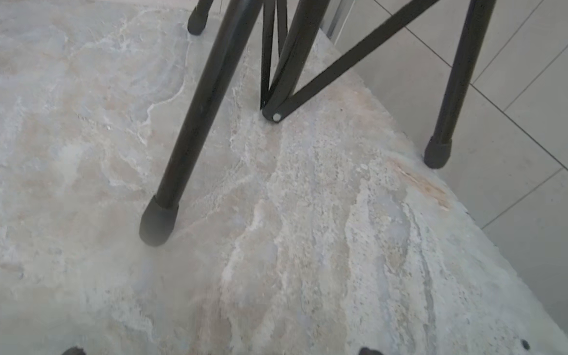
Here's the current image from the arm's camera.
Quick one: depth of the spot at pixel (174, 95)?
27cm
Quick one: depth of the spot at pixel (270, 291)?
19cm
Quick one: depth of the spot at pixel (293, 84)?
26cm
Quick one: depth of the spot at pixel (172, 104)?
26cm
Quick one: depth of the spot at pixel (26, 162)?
18cm
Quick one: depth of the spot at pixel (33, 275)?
14cm
